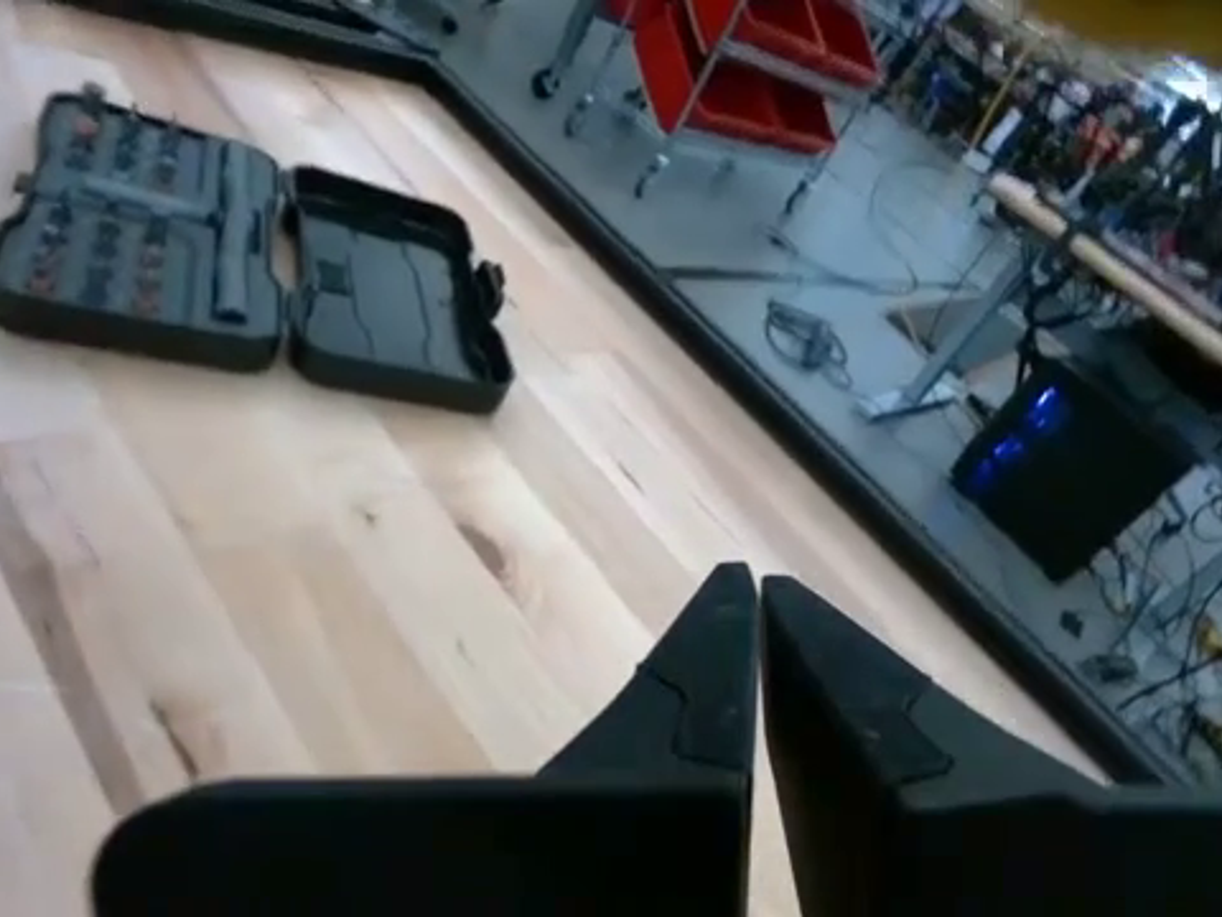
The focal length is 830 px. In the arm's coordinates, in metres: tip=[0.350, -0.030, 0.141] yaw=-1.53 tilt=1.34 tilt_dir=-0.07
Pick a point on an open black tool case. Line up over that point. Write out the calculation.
Open black tool case: pixel (245, 243)
Spot straight below the gripper: below the picture
Offset right in the picture: about -0.154 m
Offset up in the picture: about 0.250 m
Picture right, in the arm's axes = (cos(yaw), sin(yaw)) = (cos(-1.53), sin(-1.53)) = (0.041, -0.999)
Picture up, in the arm's axes = (-sin(yaw), cos(yaw)) = (0.999, 0.041)
Move = offset right * picture right + offset up * picture up = -0.154 * (0.041, -0.999) + 0.250 * (0.999, 0.041) = (0.243, 0.164) m
New position = tip + move = (0.350, -0.030) + (0.243, 0.164) = (0.593, 0.134) m
Distance to move = sqrt(0.243^2 + 0.164^2) = 0.293 m
Lined up before the move (within 0.02 m)? 0.293 >= 0.02, so no
